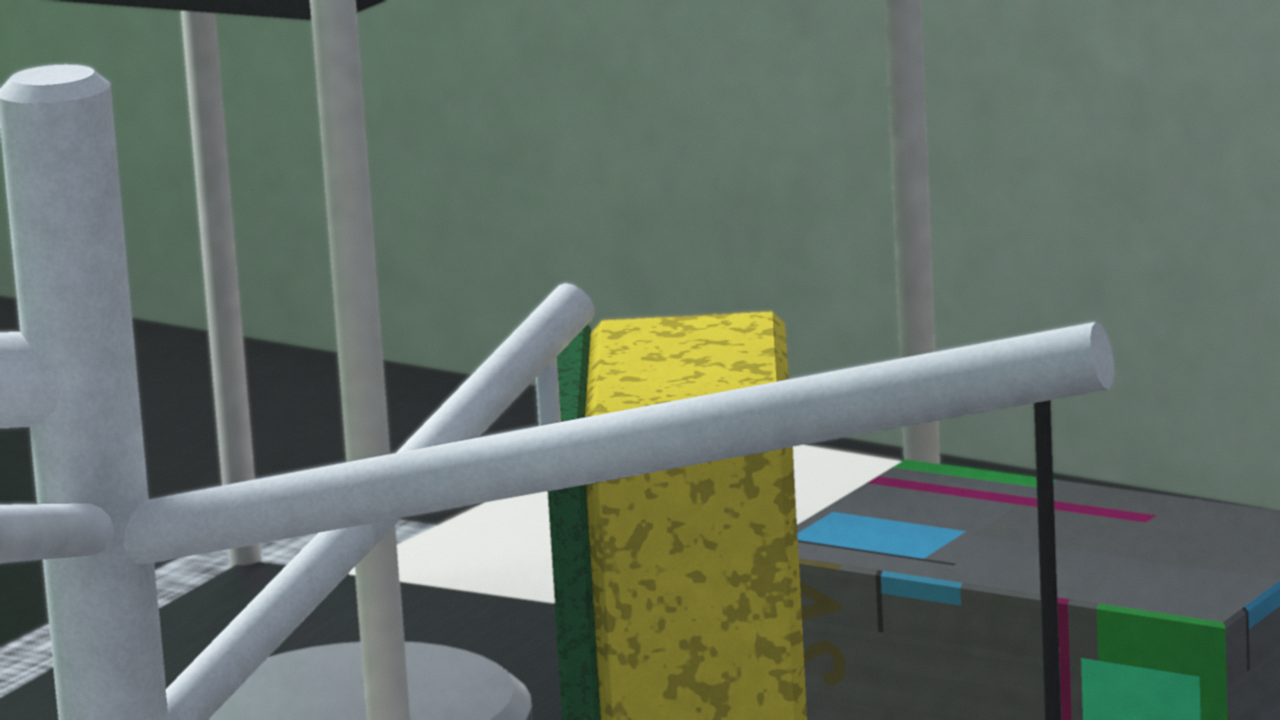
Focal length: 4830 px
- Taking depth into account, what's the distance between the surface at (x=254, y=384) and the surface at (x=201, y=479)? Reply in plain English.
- The surface at (x=254, y=384) and the surface at (x=201, y=479) are 0.27 metres apart.
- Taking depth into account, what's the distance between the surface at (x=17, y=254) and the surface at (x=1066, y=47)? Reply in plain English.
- The surface at (x=17, y=254) and the surface at (x=1066, y=47) are 3.28 metres apart.
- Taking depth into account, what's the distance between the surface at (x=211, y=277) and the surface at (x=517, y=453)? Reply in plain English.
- The surface at (x=211, y=277) and the surface at (x=517, y=453) are 0.71 metres apart.
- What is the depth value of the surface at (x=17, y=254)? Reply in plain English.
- Judging by eye, the surface at (x=17, y=254) is 0.65 metres from the camera.
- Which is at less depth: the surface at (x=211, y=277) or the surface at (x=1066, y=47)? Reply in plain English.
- The surface at (x=211, y=277) and the surface at (x=1066, y=47) differ in depth, and the closer of them is the surface at (x=211, y=277).
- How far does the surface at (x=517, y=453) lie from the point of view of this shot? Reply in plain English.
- The distance from the camera to the surface at (x=517, y=453) is 0.63 metres.
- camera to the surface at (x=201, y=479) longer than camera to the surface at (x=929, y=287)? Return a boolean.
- True
